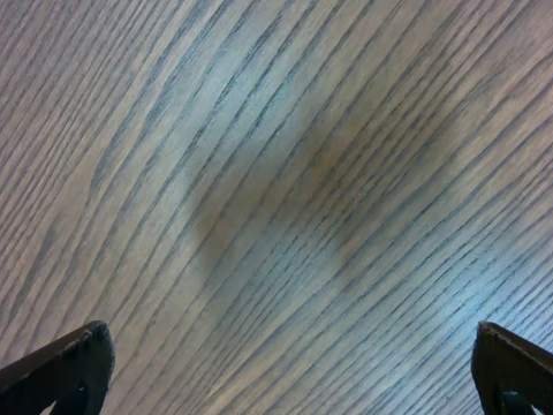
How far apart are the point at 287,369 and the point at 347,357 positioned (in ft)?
0.107

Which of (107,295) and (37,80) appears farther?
(107,295)

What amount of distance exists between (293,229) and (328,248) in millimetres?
20

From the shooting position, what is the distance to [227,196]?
182 mm

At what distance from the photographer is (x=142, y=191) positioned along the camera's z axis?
18.5 cm

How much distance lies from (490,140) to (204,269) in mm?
150

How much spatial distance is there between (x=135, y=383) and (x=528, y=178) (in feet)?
0.750

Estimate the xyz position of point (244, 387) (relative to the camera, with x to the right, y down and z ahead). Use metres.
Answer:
(-0.017, 0.099, 0.205)

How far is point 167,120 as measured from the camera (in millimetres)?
176

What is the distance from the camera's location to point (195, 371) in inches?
8.08

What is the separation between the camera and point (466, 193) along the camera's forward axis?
0.172m

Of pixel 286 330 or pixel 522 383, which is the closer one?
pixel 522 383

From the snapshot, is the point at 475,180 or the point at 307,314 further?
the point at 307,314

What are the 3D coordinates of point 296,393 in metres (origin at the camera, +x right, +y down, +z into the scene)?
(0.011, 0.101, 0.203)

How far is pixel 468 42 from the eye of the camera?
0.157m

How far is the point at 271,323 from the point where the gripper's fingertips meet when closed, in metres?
0.103

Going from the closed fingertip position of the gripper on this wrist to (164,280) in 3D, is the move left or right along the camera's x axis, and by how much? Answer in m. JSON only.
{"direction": "left", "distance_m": 0.061}

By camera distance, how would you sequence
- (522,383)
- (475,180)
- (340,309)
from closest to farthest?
(522,383) < (475,180) < (340,309)

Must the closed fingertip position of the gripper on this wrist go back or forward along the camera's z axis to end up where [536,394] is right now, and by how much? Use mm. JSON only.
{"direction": "back", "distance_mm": 25}

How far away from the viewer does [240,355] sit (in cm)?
20.1

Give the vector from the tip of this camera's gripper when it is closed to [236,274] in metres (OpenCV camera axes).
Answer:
(-0.023, 0.000, 0.096)

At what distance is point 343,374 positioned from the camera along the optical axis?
0.649 ft

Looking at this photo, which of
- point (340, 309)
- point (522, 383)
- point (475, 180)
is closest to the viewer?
point (522, 383)

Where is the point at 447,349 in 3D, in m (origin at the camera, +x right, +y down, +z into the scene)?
(0.089, 0.074, 0.190)

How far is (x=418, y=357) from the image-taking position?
0.631 feet

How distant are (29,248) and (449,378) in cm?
23.0

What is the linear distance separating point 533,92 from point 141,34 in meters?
0.177
